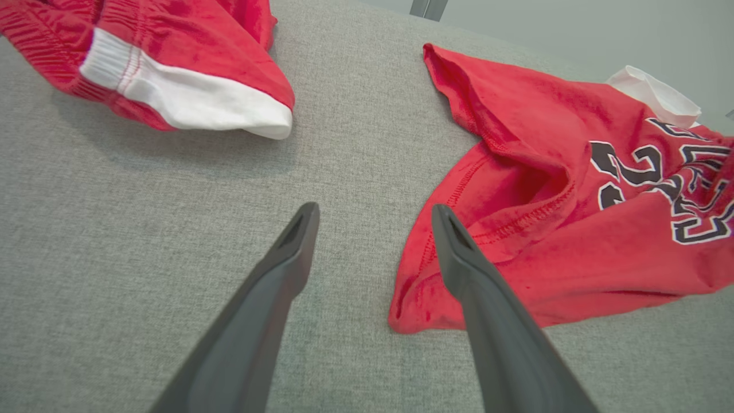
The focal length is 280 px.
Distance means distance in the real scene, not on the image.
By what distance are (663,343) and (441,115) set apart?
22.5cm

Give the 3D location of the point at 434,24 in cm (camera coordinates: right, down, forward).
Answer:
(8.5, -21.6, 34.3)

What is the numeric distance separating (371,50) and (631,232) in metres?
0.256

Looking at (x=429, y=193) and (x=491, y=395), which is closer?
(x=491, y=395)

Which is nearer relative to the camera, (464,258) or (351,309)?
(464,258)

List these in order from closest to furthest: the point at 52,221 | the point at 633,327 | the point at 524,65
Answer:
the point at 52,221 → the point at 633,327 → the point at 524,65

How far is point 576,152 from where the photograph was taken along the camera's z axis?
186mm

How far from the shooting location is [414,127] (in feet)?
0.723

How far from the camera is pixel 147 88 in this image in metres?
0.125

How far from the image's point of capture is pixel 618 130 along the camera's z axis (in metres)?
0.267

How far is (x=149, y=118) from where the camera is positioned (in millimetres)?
136

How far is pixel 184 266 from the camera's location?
0.141 m

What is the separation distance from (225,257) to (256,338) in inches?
3.89

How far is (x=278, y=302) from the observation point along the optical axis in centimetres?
7.0

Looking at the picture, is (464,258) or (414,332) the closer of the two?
(464,258)

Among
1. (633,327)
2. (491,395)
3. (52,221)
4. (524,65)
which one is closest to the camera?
(491,395)

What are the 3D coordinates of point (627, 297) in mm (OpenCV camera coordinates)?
(173, 66, 177)

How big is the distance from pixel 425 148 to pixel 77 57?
0.693ft

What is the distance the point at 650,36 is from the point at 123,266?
102.1cm

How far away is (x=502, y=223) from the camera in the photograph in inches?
6.08

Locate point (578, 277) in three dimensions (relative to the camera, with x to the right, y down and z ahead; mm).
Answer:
(130, 48, 166)

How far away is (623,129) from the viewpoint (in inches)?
10.49

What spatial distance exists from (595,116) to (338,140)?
0.268m
